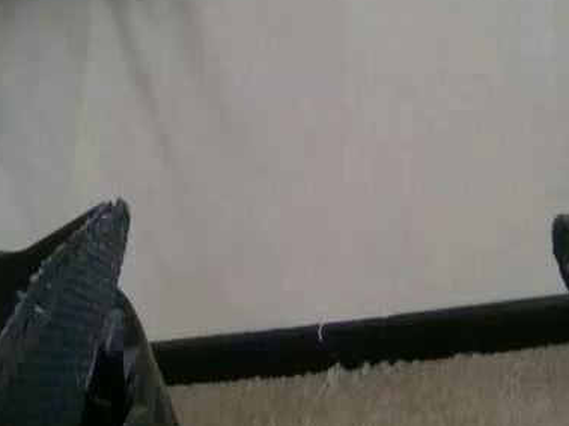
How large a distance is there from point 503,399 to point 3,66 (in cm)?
59.5

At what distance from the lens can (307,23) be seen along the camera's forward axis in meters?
0.456

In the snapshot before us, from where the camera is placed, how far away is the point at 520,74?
46.8 centimetres

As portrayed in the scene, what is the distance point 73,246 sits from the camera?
9.5 centimetres

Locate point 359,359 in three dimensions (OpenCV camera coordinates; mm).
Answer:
(89, 134, 599)

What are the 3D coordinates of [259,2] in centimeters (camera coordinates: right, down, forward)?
(-2.4, -14.6, 45.0)

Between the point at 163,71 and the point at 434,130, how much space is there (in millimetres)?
274

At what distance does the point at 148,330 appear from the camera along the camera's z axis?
60.8 cm

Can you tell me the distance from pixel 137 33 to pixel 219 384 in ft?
1.111

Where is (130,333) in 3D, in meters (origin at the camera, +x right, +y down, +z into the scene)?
(-0.086, 0.050, 0.268)

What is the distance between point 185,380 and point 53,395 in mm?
568

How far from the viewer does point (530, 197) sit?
0.519m

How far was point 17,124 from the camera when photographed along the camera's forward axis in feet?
1.655

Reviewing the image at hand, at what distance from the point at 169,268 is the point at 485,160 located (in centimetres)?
35.9

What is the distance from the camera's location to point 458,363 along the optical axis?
58.4 centimetres

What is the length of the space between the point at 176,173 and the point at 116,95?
86 millimetres

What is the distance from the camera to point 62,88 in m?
0.488

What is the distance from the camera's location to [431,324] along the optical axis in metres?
0.581
